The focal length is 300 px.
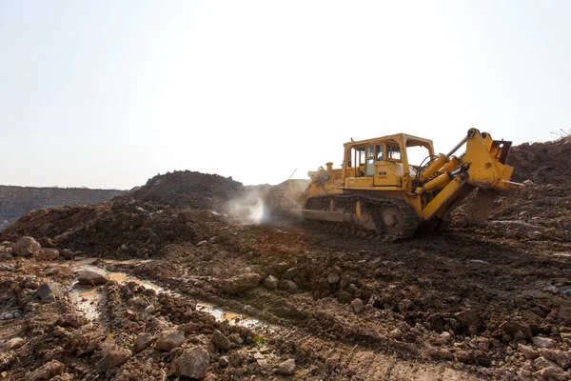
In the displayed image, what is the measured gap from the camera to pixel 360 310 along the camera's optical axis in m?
3.91

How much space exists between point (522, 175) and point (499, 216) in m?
4.50

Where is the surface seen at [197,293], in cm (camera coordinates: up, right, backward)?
(-168, -143, -488)

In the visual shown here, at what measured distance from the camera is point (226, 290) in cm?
473

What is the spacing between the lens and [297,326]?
370cm

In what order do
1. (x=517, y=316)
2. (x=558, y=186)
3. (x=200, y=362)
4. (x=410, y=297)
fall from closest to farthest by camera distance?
(x=200, y=362), (x=517, y=316), (x=410, y=297), (x=558, y=186)

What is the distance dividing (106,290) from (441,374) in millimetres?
5182

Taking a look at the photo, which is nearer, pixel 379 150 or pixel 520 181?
pixel 379 150

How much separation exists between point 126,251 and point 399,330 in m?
7.57

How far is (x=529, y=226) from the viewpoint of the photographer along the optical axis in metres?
7.71

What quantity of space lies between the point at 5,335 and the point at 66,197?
2557 cm

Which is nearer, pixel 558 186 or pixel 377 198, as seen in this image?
pixel 377 198

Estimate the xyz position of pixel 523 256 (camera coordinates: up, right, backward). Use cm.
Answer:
(-124, 446, -562)

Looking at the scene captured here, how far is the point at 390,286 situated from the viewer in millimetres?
4410

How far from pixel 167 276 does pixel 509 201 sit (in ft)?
35.1

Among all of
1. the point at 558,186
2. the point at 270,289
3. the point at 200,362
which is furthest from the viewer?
the point at 558,186

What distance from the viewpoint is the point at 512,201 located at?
9.95 metres

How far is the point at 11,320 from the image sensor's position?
4.02 meters

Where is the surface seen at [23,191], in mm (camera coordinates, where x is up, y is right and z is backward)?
(-112, -20607, -23594)

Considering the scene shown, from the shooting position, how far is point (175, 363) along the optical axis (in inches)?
109

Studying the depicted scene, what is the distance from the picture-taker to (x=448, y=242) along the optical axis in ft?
23.3

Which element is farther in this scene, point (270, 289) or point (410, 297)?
point (270, 289)

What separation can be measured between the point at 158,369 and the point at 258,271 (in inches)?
101
